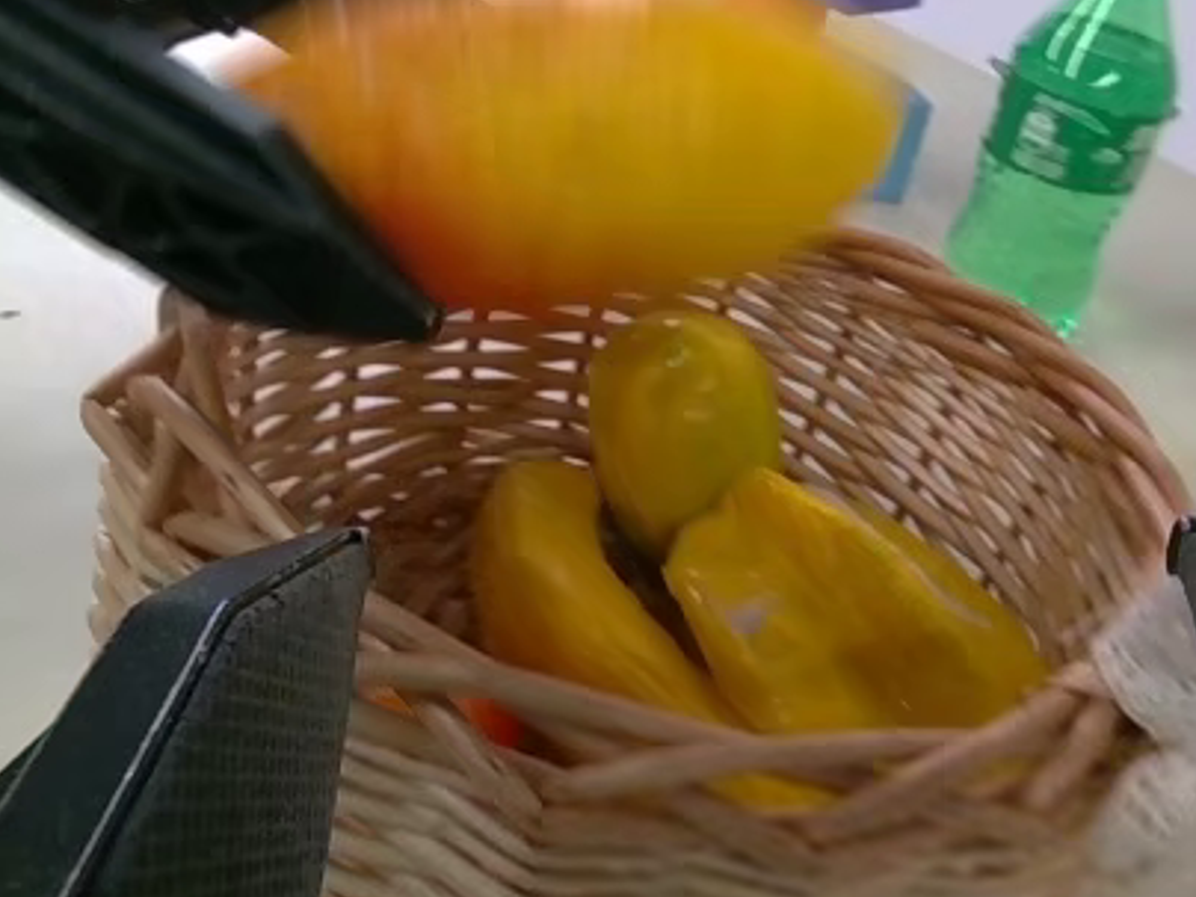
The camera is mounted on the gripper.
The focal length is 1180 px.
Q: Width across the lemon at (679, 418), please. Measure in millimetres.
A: 47 millimetres
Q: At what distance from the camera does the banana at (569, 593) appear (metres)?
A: 0.252 metres
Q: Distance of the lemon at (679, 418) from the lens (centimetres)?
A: 27.3 centimetres
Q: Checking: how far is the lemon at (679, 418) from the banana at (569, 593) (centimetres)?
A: 5.0 centimetres
